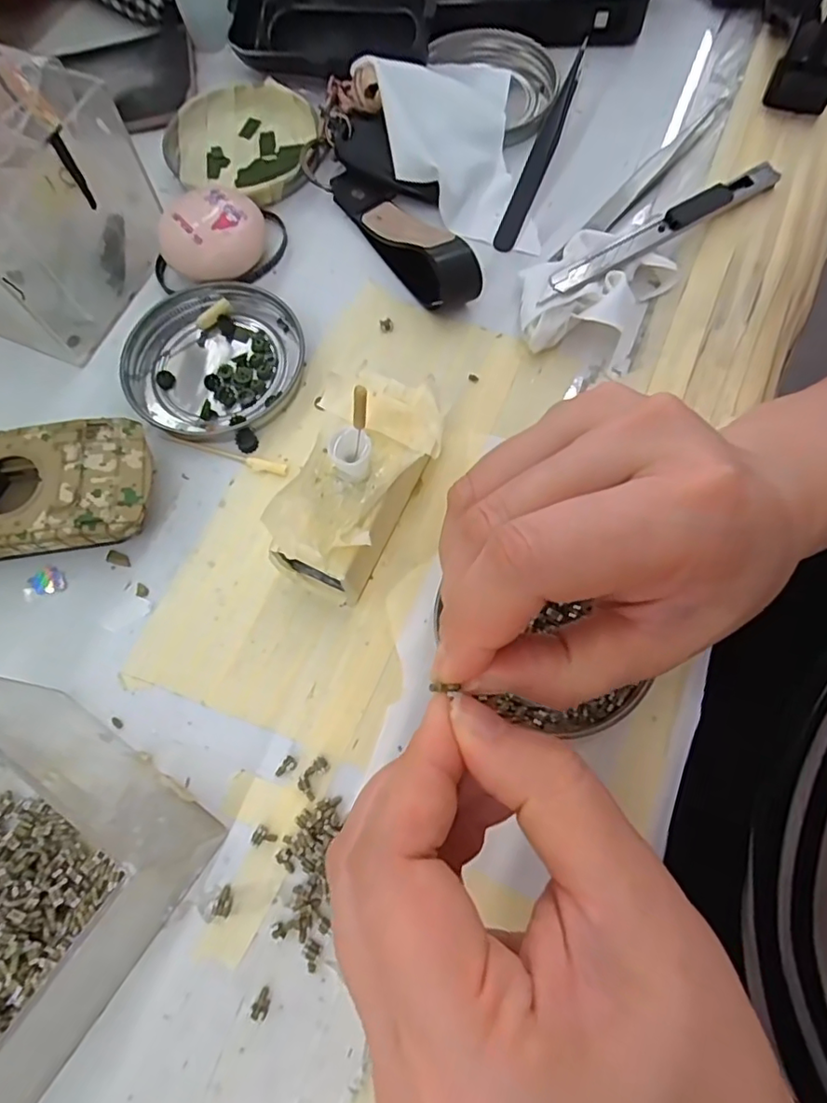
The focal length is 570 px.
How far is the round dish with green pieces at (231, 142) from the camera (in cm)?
30.0
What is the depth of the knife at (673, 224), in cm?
26.1
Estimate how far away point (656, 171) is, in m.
0.28
